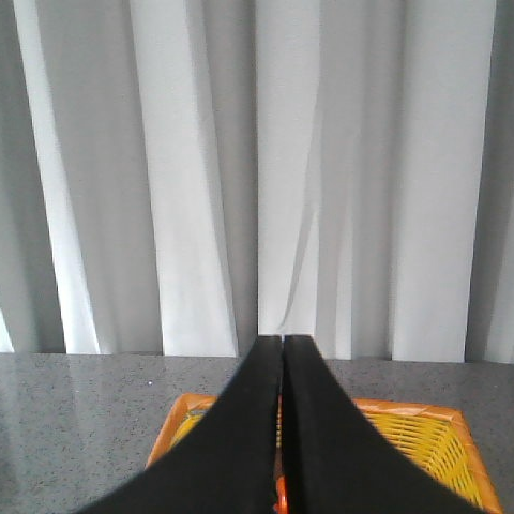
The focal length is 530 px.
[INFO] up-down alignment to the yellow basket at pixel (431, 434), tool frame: 277 millimetres down
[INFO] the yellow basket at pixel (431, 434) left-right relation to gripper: right
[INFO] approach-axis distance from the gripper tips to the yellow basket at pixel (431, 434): 315 millimetres
